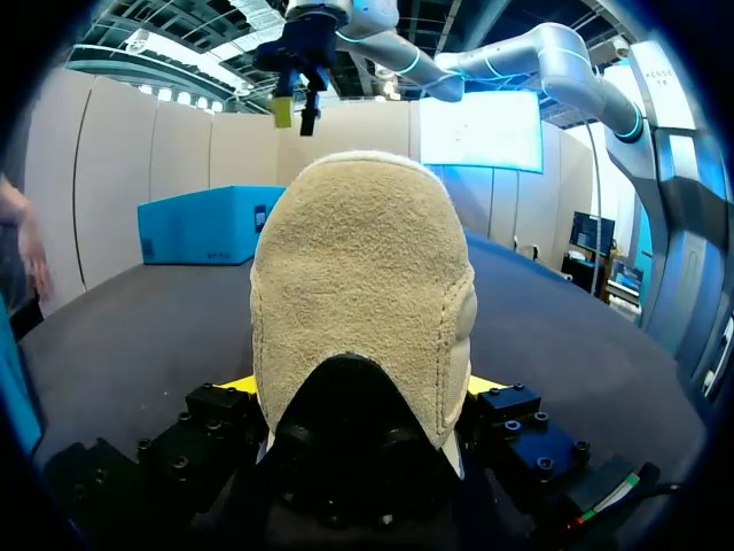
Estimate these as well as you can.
depth of pixel column 302, row 154: 7.8 ft.
pixel column 492, row 179 depth from viewpoint: 6.1 ft.
distance camera to pixel column 526, row 212: 6.1 ft.
pixel column 513, row 288 vs pixel column 432, row 188 closest: Pixel column 432, row 188.
